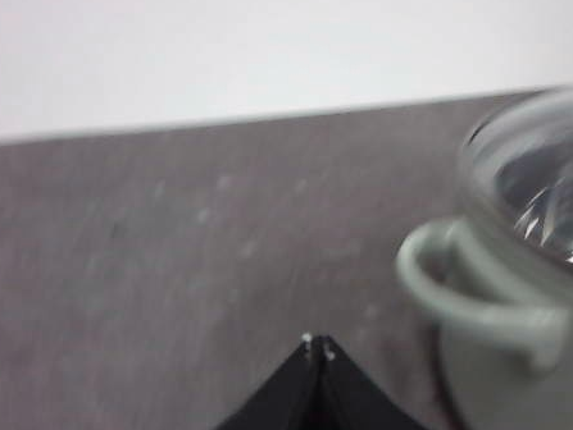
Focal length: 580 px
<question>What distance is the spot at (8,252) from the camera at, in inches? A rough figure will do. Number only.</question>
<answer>20</answer>
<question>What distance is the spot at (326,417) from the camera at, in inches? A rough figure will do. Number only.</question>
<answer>4</answer>
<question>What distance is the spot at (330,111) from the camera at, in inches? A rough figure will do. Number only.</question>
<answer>30</answer>
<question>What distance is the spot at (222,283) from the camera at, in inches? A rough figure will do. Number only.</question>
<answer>17</answer>
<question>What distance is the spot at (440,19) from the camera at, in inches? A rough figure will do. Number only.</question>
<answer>29</answer>
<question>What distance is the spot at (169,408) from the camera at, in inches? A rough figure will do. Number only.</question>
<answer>13</answer>
